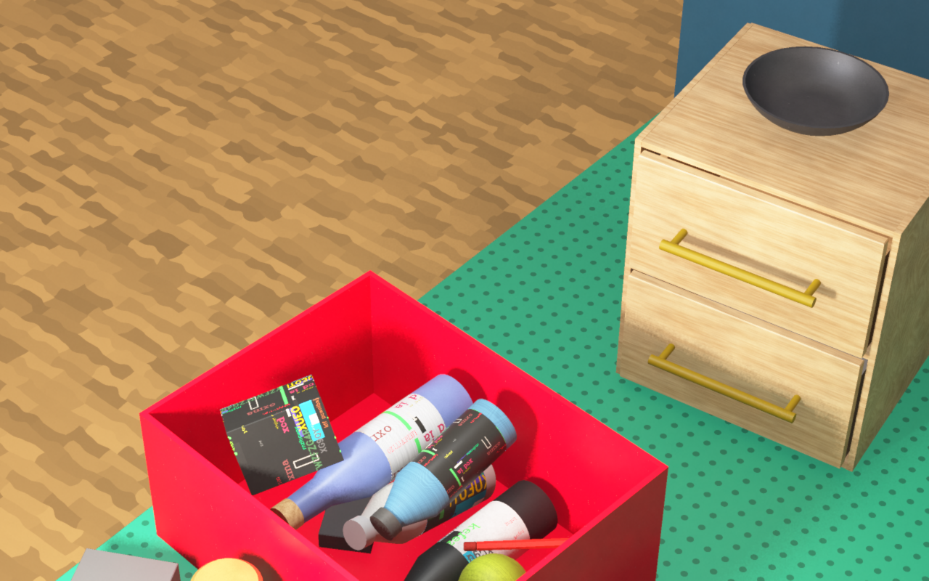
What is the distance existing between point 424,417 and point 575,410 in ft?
0.49

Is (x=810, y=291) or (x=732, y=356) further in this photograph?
(x=732, y=356)

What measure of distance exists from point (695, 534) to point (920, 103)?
497mm

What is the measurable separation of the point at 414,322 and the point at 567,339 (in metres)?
0.26

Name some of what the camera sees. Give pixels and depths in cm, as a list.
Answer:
- bottle [445, 468]: 173.9 cm
- bowl [815, 90]: 190.4 cm

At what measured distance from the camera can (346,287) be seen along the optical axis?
1.89 metres

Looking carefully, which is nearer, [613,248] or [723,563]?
[723,563]

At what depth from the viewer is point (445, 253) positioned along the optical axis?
10.405 ft

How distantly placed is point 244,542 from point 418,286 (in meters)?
1.42

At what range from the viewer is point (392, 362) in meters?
1.96

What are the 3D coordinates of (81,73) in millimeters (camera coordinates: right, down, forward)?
(-742, -420, 3583)

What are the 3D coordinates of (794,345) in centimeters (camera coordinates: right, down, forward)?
(33.2, 5.5, 186.4)

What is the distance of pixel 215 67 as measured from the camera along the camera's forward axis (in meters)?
3.60

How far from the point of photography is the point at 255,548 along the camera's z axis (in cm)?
170.4

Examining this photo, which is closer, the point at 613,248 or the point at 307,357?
the point at 307,357

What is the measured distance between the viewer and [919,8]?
2151 mm

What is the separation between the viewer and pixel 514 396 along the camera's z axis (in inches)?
71.68

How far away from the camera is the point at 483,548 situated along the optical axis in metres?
1.76
